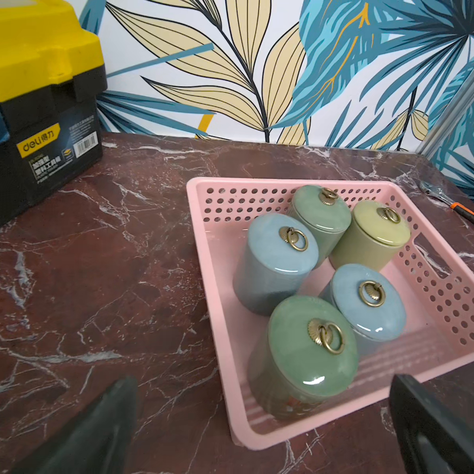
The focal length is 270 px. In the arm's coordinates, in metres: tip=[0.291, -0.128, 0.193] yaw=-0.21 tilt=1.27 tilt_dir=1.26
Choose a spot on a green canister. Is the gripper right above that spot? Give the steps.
Green canister: pixel (320, 209)
Going straight down, the gripper lands at: (198, 460)
Gap right in the picture ≈ 0.098 m
Gap up in the picture ≈ 0.219 m
Picture right, in the arm's axes = (cos(yaw), sin(yaw)) = (cos(-0.21), sin(-0.21)) = (0.978, -0.208)
Picture up, in the arm's axes = (-sin(yaw), cos(yaw)) = (0.208, 0.978)
Move = gap right * picture right + gap up * picture up = 0.098 * (0.978, -0.208) + 0.219 * (0.208, 0.978) = (0.141, 0.194) m
New position = tip + move = (0.291, -0.128) + (0.141, 0.194) = (0.432, 0.066) m
Length of the move = sqrt(0.141^2 + 0.194^2) = 0.240 m
Lined up (within 0.02 m)? 0.240 >= 0.02, so no
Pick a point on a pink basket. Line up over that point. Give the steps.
Pink basket: pixel (459, 326)
Going straight down, the gripper lands at: (198, 460)
Gap right in the picture ≈ 0.314 m
Gap up in the picture ≈ 0.134 m
Picture right, in the arm's axes = (cos(yaw), sin(yaw)) = (cos(-0.21), sin(-0.21)) = (0.978, -0.208)
Picture up, in the arm's axes = (-sin(yaw), cos(yaw)) = (0.208, 0.978)
Move = gap right * picture right + gap up * picture up = 0.314 * (0.978, -0.208) + 0.134 * (0.208, 0.978) = (0.335, 0.066) m
New position = tip + move = (0.291, -0.128) + (0.335, 0.066) = (0.626, -0.062) m
Length of the move = sqrt(0.335^2 + 0.066^2) = 0.341 m
Already lined up (within 0.02 m)? 0.341 >= 0.02, so no
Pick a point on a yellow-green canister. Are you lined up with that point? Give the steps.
Yellow-green canister: pixel (378, 232)
Going straight down, the gripper lands at: (198, 460)
Gap right in the picture ≈ 0.177 m
Gap up in the picture ≈ 0.205 m
Picture right, in the arm's axes = (cos(yaw), sin(yaw)) = (cos(-0.21), sin(-0.21)) = (0.978, -0.208)
Picture up, in the arm's axes = (-sin(yaw), cos(yaw)) = (0.208, 0.978)
Move = gap right * picture right + gap up * picture up = 0.177 * (0.978, -0.208) + 0.205 * (0.208, 0.978) = (0.216, 0.164) m
New position = tip + move = (0.291, -0.128) + (0.216, 0.164) = (0.507, 0.036) m
Length of the move = sqrt(0.216^2 + 0.164^2) = 0.271 m
Lined up (within 0.02 m)? 0.271 >= 0.02, so no
